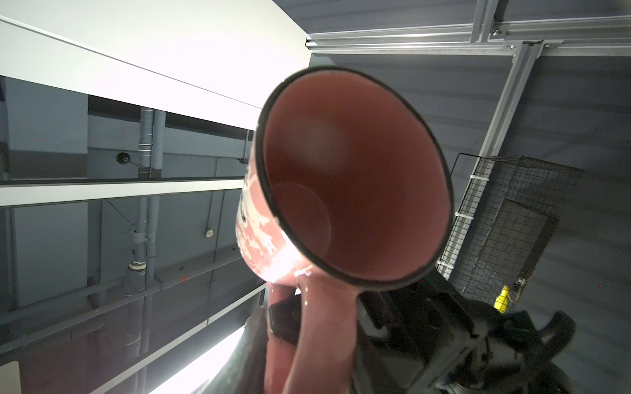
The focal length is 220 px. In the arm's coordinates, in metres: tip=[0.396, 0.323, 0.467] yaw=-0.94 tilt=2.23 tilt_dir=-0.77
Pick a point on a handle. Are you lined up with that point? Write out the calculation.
Handle: pixel (320, 371)
Going straight down, the gripper lands at: (301, 318)
Offset right in the picture ≈ -0.014 m (measured in the arm's xy plane; from this camera angle, the point appears right of the landing spot)
Offset up in the picture ≈ -0.014 m
Picture right, in the arm's axes = (cos(yaw), sin(yaw)) = (cos(-0.94), sin(-0.94)) = (0.590, -0.808)
Picture up, in the arm's axes = (-sin(yaw), cos(yaw)) = (0.808, 0.590)
Move = offset right · picture right + offset up · picture up = -0.014 · (0.590, -0.808) + (-0.014) · (0.808, 0.590) = (-0.020, 0.003) m
New position = tip + move = (0.396, 0.323) + (-0.020, 0.003) = (0.376, 0.326) m
Distance to move = √((-0.020)² + 0.003²) = 0.02022 m
Lined up (within 0.02 m)? 0.02022 ≥ 0.02, so no
